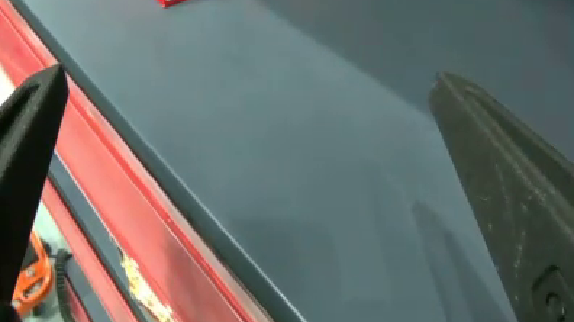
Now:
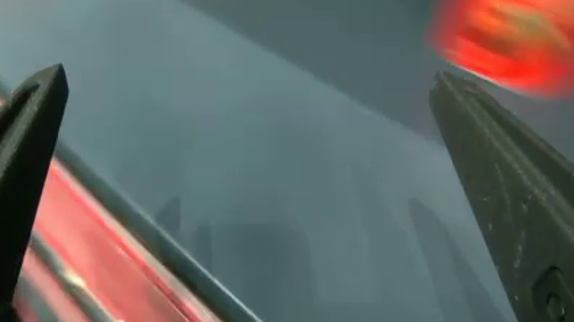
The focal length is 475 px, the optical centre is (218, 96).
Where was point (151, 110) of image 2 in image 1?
[293, 177]
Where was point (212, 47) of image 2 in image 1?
[356, 101]
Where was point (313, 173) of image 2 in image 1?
[501, 286]
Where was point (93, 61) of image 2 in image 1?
[222, 107]
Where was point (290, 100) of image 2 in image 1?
[459, 182]
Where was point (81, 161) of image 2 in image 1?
[218, 235]
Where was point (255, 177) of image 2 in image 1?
[428, 282]
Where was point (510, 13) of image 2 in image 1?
out of view
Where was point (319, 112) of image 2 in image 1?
hidden
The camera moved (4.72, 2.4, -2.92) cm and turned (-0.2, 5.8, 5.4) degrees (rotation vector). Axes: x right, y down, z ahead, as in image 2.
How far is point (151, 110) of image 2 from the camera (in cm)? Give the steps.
Same point in image 1: (293, 177)
Lens distortion: small
Without the rotation = (293, 177) rotated by (0.2, -5.8, -5.4) degrees = (251, 169)
Parallax in x = 251 − 151 = 100 px
Pixels from centre = 251 − 218 = 33 px
Depth = (focal length × move right − pixels from centre × move ahead) / parallax = (475 × 4.72 − 33 × (-2.92)) / 100 = (2242 − (-96.36)) / 100 = 2338.36 / 100 = 23.4 cm
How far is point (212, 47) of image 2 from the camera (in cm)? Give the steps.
Same point in image 1: (356, 101)
Lens distortion: small
Without the rotation = (356, 101) rotated by (0.2, -5.8, -5.4) degrees = (305, 89)
Parallax in x = 305 − 212 = 93 px
Pixels from centre = 305 − 218 = 87 px
Depth = (focal length × move right − pixels from centre × move ahead) / parallax = (475 × 4.72 − 87 × (-2.92)) / 93 = (2242 − (-254.04)) / 93 = 2496.04 / 93 = 26.8 cm
